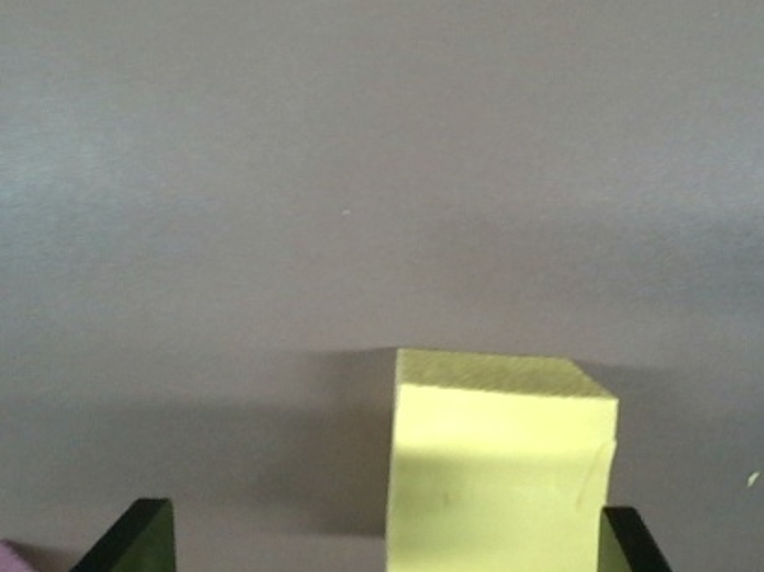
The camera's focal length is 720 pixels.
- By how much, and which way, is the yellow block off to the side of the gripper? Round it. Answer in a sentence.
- It's 3 cm to the right.
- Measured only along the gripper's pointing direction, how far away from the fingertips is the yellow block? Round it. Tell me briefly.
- Around 3 cm to go.
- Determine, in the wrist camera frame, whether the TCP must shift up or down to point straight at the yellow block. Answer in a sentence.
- Go up to aim at the yellow block.
